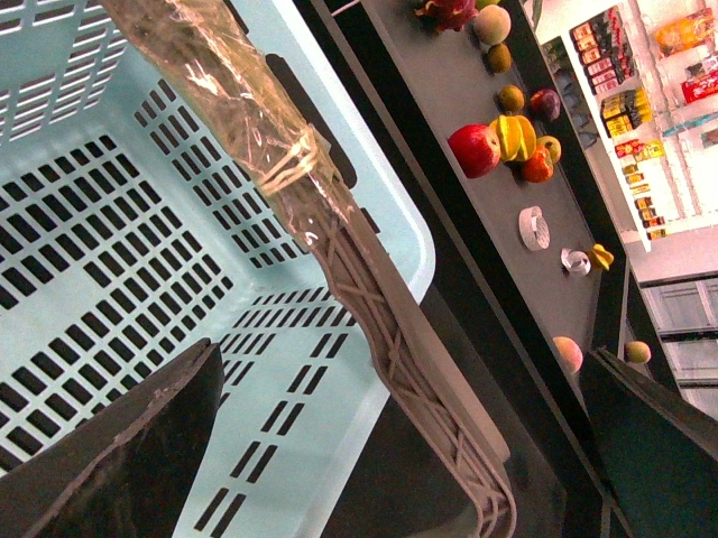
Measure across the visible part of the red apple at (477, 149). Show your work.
True span ~ 9.4 cm
Edge pixels: (465, 125), (488, 171)
Apparent span = sqrt((488 - 465)**2 + (171 - 125)**2) = 51 px
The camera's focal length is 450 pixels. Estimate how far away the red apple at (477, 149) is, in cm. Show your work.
Depth = focal length * true span / apparent span = 450 * 9.4 / 51 = 82.9 cm
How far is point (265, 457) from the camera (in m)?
0.255
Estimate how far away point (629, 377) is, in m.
0.091
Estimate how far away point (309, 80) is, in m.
0.304
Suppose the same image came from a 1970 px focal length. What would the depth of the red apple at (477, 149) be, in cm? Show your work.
Depth = focal length * true span / apparent span = 1970 * 9.4 / 51 = 363.1 cm
